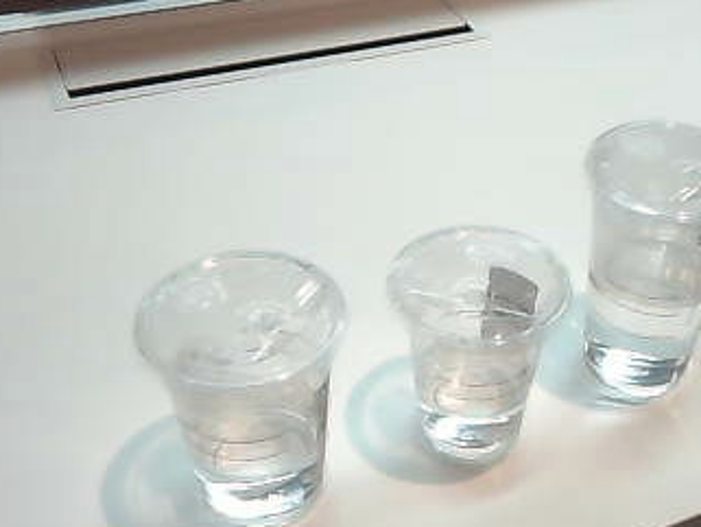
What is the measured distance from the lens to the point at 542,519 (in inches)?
20.53

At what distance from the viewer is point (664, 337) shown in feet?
1.797

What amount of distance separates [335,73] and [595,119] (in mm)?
239

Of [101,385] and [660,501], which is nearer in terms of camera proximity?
[660,501]

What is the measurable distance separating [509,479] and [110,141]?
0.452 metres

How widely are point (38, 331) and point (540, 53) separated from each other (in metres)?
0.526

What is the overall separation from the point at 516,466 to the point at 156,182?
375 millimetres

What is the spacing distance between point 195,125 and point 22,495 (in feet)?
1.233

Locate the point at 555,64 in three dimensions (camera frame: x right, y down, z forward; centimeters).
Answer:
(19.2, -18.7, 91.6)

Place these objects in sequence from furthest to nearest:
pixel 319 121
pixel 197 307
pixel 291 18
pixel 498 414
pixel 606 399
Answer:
pixel 291 18, pixel 319 121, pixel 606 399, pixel 498 414, pixel 197 307

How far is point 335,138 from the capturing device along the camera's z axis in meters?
0.822

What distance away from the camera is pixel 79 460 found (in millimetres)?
569

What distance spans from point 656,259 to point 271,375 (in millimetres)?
211

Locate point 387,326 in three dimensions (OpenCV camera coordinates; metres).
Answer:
(0.024, 0.041, 0.643)

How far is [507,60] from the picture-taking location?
92.4cm

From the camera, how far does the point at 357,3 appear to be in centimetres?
102.0

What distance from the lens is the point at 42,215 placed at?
2.458ft

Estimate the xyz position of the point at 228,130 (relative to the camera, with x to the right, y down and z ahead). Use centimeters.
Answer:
(-9.9, -10.9, 83.4)

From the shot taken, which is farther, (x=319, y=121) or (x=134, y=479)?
(x=319, y=121)

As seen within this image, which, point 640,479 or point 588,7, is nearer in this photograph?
point 640,479

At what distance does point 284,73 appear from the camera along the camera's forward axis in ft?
2.974

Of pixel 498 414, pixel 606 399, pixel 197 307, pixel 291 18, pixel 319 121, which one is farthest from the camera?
pixel 291 18

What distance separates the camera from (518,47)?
0.944 metres
